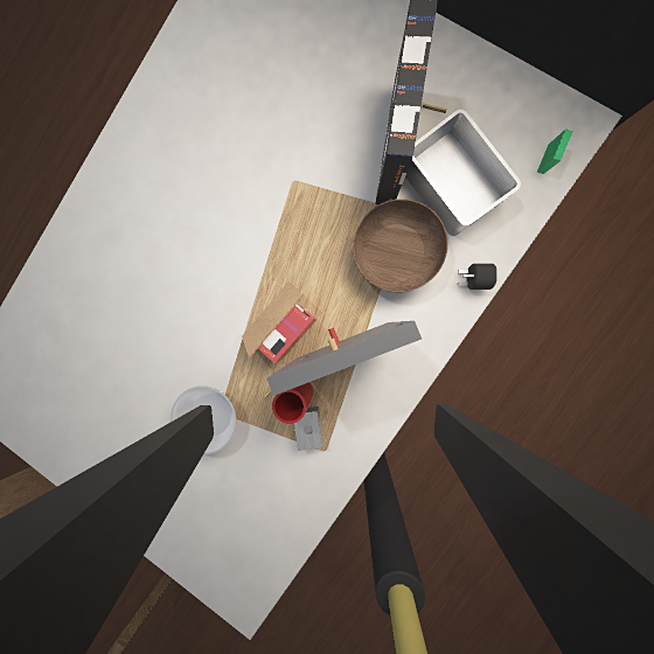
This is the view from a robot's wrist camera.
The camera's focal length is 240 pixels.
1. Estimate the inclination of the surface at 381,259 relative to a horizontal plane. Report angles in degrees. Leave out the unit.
0
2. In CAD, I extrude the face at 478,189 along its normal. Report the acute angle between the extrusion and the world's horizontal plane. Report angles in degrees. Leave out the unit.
90
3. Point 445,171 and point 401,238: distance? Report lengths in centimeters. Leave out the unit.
15
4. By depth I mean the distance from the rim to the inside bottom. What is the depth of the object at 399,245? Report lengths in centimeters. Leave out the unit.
4
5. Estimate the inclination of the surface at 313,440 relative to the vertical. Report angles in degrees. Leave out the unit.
89
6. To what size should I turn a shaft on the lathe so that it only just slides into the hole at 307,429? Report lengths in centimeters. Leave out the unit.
2
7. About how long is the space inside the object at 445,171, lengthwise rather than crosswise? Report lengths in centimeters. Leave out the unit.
15
